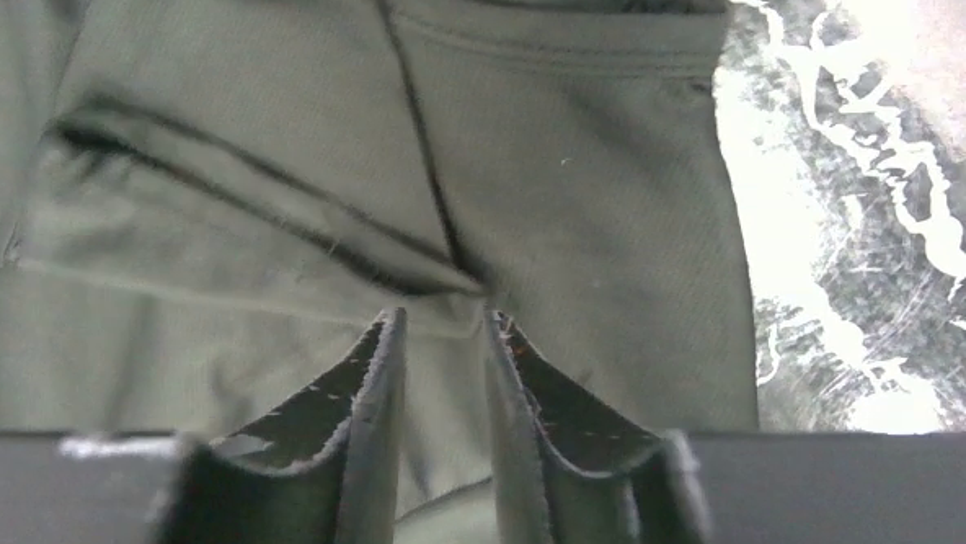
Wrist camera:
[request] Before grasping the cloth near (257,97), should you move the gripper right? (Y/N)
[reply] N
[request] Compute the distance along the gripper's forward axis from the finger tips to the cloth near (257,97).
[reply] 7.0 centimeters or so.
